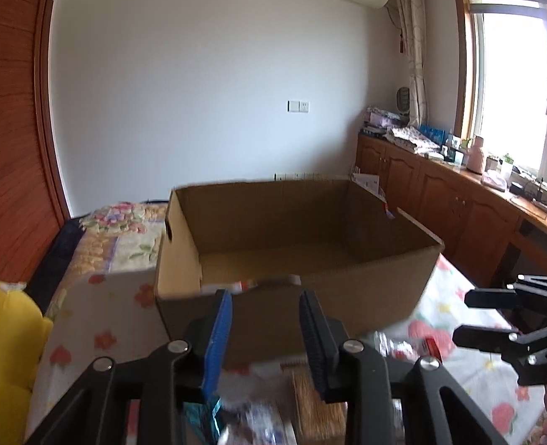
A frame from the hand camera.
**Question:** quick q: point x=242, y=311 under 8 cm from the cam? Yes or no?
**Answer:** No.

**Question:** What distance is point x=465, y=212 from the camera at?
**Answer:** 117.0 cm.

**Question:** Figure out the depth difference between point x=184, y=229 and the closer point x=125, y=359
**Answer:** 11.9 cm.

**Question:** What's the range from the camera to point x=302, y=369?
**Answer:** 22.5 cm.

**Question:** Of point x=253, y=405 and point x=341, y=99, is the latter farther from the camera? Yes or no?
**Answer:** Yes.

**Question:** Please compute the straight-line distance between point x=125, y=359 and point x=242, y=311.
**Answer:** 17.4 cm.

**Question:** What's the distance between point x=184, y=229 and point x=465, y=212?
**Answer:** 147.8 cm.

